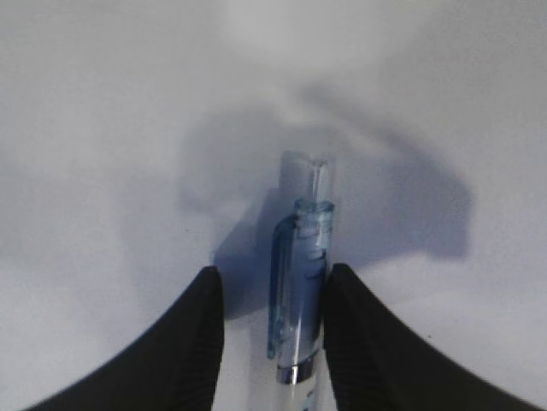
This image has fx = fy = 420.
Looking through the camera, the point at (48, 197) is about 11.8 centimetres away.
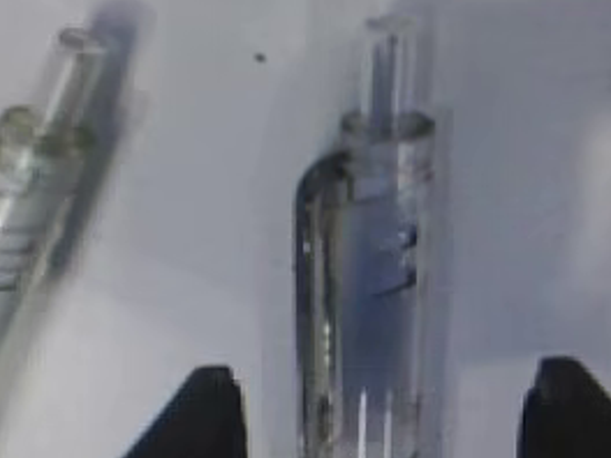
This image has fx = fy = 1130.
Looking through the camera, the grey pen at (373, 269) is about 12.9 centimetres away.
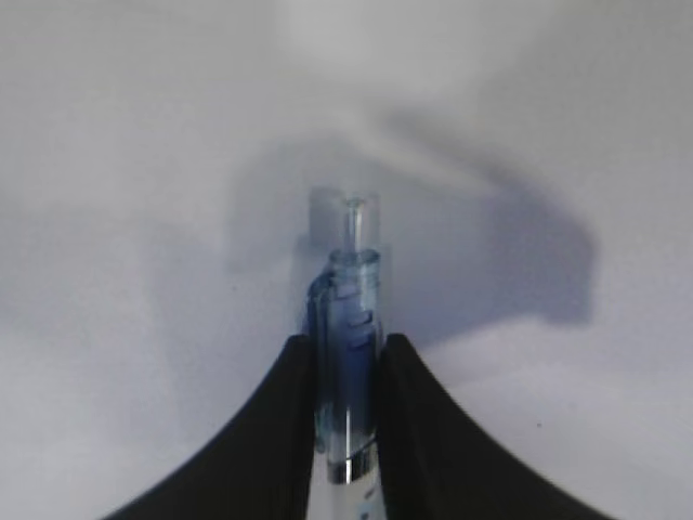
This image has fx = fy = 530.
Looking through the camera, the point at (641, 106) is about 11.1 centimetres away.
